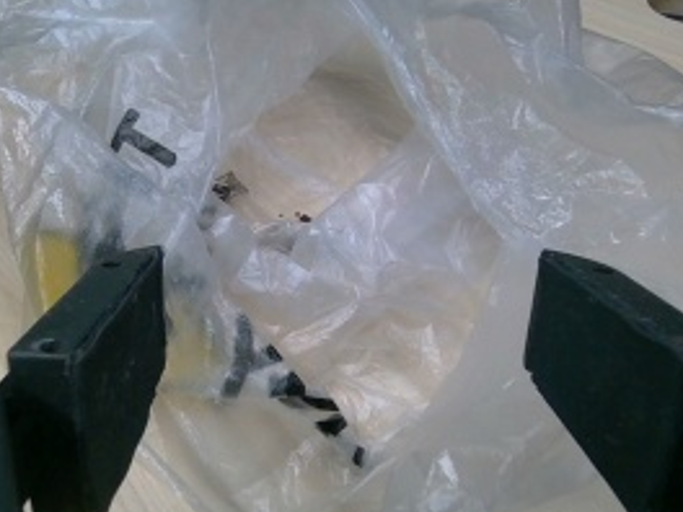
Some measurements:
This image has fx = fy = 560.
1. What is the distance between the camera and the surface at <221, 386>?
I'd estimate 16.9 cm.
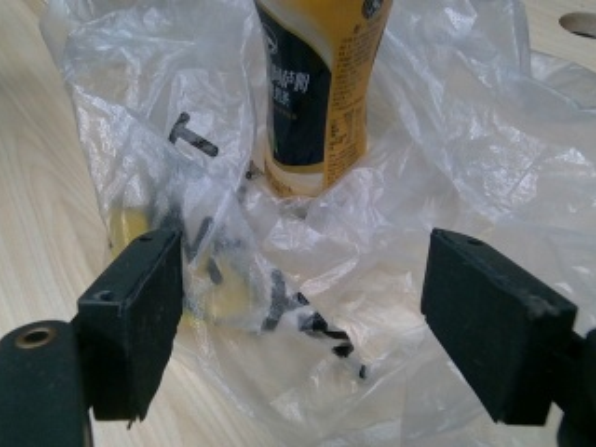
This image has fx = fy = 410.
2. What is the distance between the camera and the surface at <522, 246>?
I'd estimate 21.7 cm.
